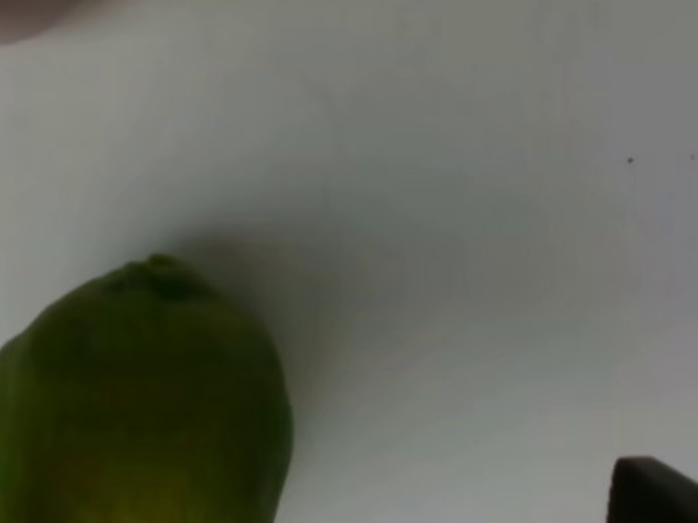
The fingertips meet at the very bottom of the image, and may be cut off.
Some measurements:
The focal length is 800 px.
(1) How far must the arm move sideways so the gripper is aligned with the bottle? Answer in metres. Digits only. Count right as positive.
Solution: -0.056
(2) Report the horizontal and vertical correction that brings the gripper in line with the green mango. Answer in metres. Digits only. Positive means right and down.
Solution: [-0.027, -0.005]
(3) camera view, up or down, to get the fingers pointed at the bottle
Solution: up
